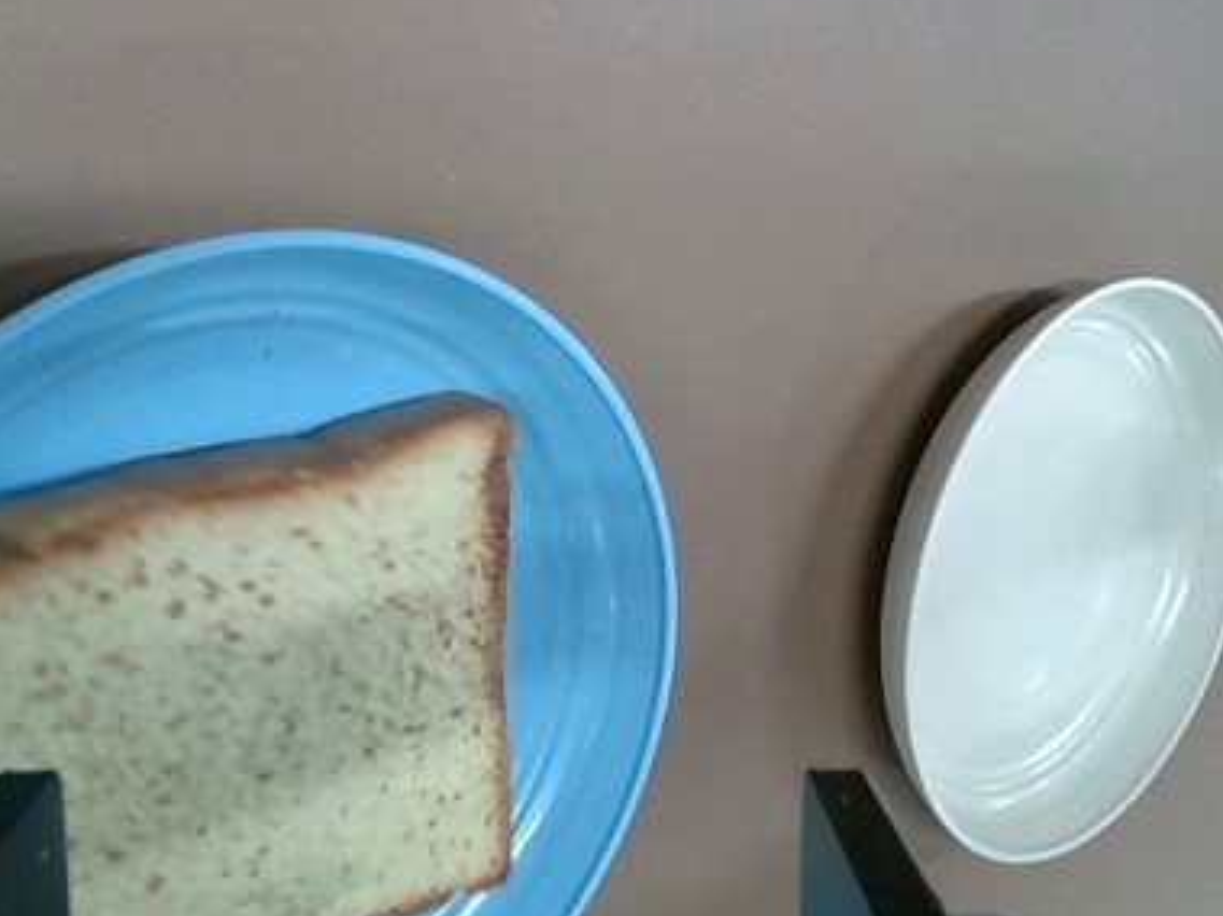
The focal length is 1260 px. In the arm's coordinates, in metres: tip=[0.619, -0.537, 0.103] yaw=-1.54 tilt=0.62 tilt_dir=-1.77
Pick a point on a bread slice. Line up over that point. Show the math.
Bread slice: at (243, 640)
Where the gripper would land: (212, 589)
Offset right in the picture: about 0.005 m
Offset up in the picture: about -0.012 m
Picture right, in the arm's axes = (cos(yaw), sin(yaw)) = (cos(-1.54), sin(-1.54)) = (0.031, -1.000)
Picture up, in the arm's axes = (-sin(yaw), cos(yaw)) = (1.000, 0.031)
Move = offset right * picture right + offset up * picture up = 0.005 * (0.031, -1.000) + (-0.012) * (1.000, 0.031) = (-0.012, -0.005) m
Goal = tip + move = (0.619, -0.537) + (-0.012, -0.005) = (0.607, -0.542) m
Distance to move = sqrt((-0.012)^2 + (-0.005)^2) = 0.013 m
Lined up before the move (within 0.02 m)? 0.013 < 0.02, so yes
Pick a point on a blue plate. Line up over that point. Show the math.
Blue plate: at (243, 333)
Where the gripper would land: (212, 589)
Offset right in the picture: about 0.018 m
Offset up in the picture: about 0.040 m
Picture right, in the arm's axes = (cos(yaw), sin(yaw)) = (cos(-1.54), sin(-1.54)) = (0.031, -1.000)
Picture up, in the arm's axes = (-sin(yaw), cos(yaw)) = (1.000, 0.031)
Move = offset right * picture right + offset up * picture up = 0.018 * (0.031, -1.000) + 0.040 * (1.000, 0.031) = (0.041, -0.017) m
Goal = tip + move = (0.619, -0.537) + (0.041, -0.017) = (0.660, -0.554) m
Distance to move = sqrt(0.041^2 + (-0.017)^2) = 0.044 m
Lined up before the move (within 0.02 m)? 0.044 >= 0.02, so no
